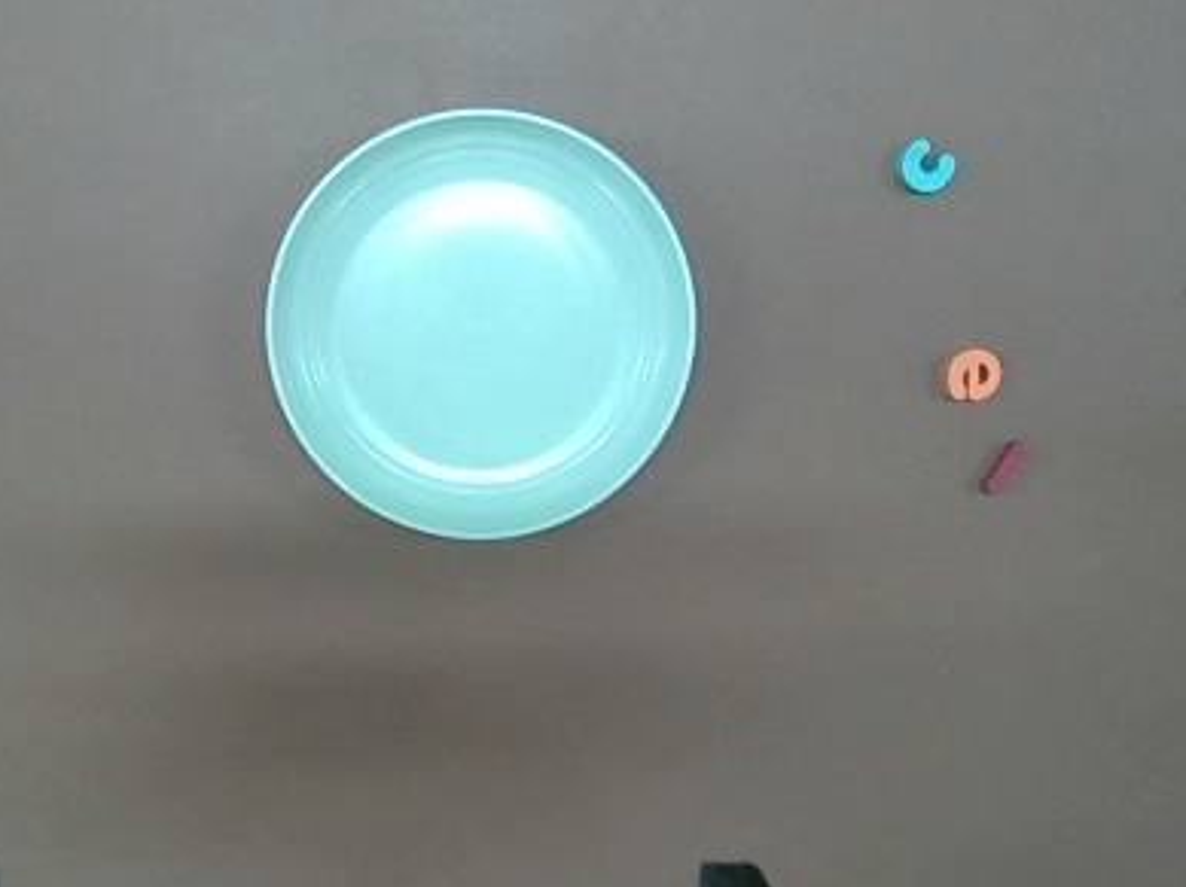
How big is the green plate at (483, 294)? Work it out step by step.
Real size ≈ 19.5 cm
Opposite edges: (266, 324), (693, 324)
Size in the image = 693 - 266 = 427 px
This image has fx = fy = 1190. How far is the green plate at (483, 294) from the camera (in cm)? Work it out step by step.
Depth = focal length * real size / size in the image = 1190 * 19.5 / 427 = 54.3 cm
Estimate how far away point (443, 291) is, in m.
0.555
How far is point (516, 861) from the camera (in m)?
0.604
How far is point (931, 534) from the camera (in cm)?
58.0
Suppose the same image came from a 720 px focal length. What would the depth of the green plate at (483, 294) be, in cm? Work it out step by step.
Depth = focal length * real size / size in the image = 720 * 19.5 / 427 = 32.9 cm
